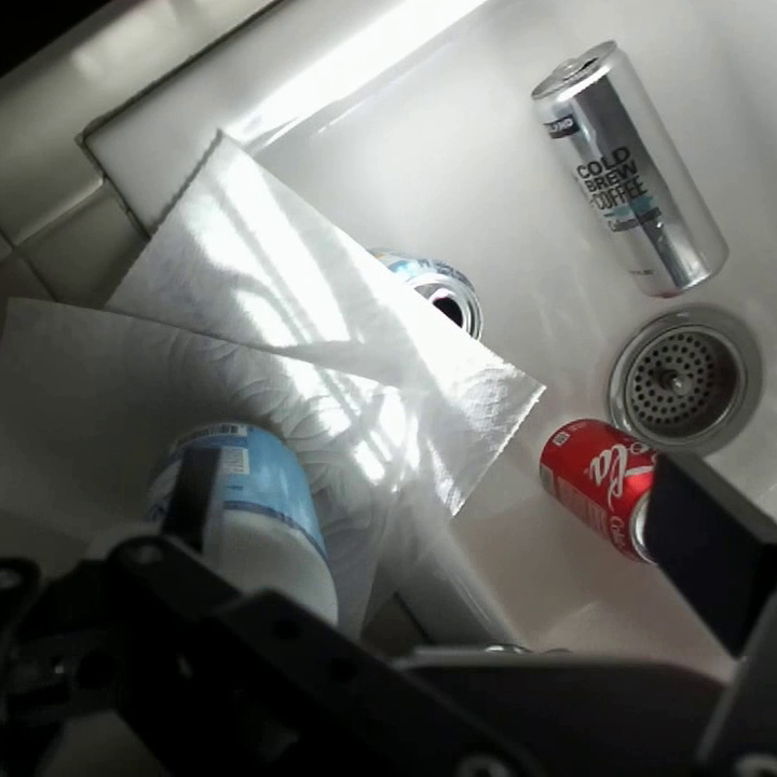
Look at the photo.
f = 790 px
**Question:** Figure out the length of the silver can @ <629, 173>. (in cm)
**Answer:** 16.5 cm

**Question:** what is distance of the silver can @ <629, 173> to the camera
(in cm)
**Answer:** 47.5 cm

